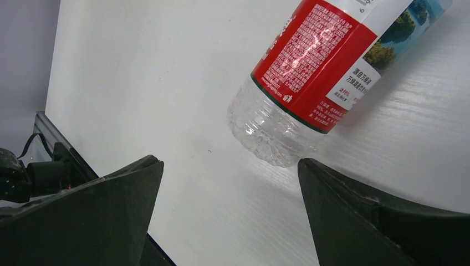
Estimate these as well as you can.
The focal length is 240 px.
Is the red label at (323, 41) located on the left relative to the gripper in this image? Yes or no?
No.
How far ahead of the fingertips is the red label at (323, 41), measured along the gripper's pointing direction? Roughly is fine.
Roughly 3 centimeters.
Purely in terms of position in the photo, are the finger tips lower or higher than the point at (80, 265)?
Higher.
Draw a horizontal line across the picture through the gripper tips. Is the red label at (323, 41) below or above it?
Above.
